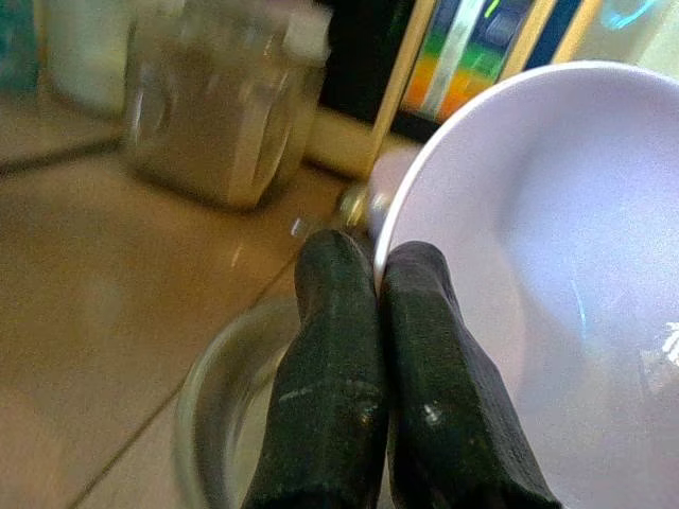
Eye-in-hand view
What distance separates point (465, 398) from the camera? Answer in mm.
Point (465, 398) sits about 56 mm away.
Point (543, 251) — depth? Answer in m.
It's 0.14 m away.
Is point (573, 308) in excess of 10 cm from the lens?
Yep.
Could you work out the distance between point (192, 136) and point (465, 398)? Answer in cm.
That's roughly 28 cm.
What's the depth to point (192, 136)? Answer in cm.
Approximately 29 cm.
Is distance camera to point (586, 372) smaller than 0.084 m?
Nope.
